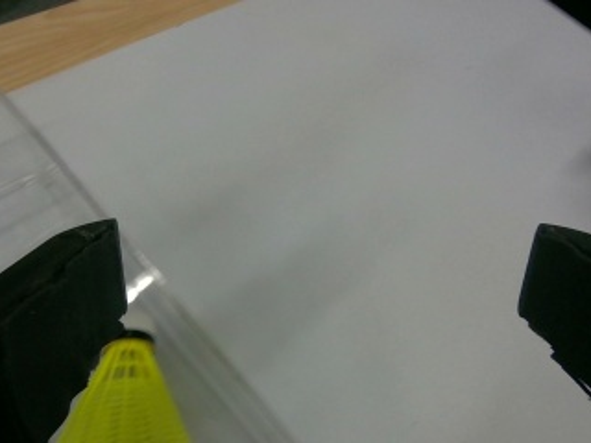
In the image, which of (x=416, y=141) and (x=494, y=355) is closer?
(x=494, y=355)

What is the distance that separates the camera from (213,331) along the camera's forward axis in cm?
24.0

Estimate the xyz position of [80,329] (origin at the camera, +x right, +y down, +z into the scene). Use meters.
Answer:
(-0.038, 0.019, 0.070)

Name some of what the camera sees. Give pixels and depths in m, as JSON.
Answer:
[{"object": "tray wall", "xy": [170, 305], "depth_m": 0.241}]

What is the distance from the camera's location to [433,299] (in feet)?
0.918

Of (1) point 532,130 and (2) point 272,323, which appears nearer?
(2) point 272,323

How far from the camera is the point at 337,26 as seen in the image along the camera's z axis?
393mm

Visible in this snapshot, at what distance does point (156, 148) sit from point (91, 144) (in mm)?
45

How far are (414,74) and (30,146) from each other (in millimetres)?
329

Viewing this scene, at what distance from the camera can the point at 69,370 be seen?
0.067 m

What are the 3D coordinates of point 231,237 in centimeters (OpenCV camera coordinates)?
(-4.3, 1.1, 27.0)

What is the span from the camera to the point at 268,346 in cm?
24.3

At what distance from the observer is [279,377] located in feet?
0.775

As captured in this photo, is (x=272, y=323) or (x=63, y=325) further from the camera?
(x=272, y=323)

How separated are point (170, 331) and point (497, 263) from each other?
23.9 centimetres

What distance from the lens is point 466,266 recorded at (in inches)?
11.73

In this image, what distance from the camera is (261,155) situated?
0.305 m

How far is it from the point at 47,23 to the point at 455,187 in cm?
38.5
